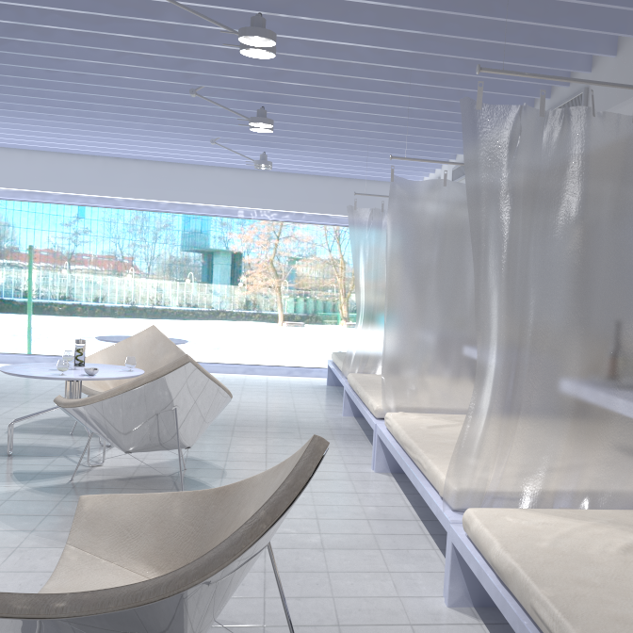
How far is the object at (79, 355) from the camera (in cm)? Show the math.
Opposite edges: (80, 338), (79, 368)
Real span ≈ 18.3 cm
Apparent span = sqrt((80 - 79)^2 + (368 - 338)^2) = 30 px
Focal length ≈ 840 px
Depth = focal length * real span / apparent span = 840 * 18.3 / 30 = 512.4 cm
